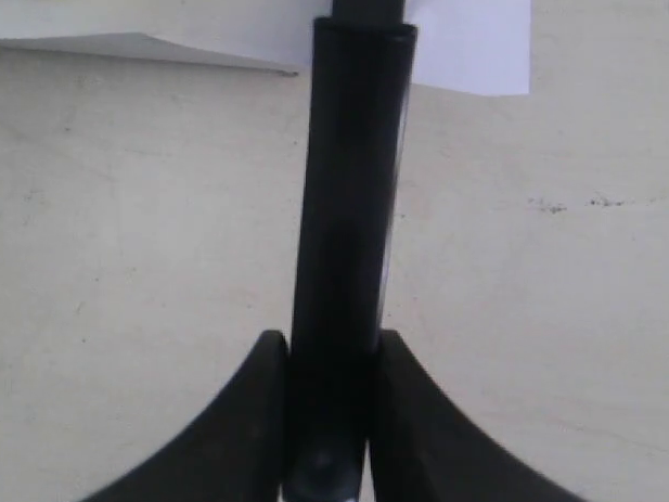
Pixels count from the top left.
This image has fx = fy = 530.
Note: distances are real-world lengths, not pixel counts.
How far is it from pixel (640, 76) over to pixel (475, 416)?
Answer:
Approximately 12 centimeters.
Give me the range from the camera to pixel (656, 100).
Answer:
Approximately 16 centimeters.
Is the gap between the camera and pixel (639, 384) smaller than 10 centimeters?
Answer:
no
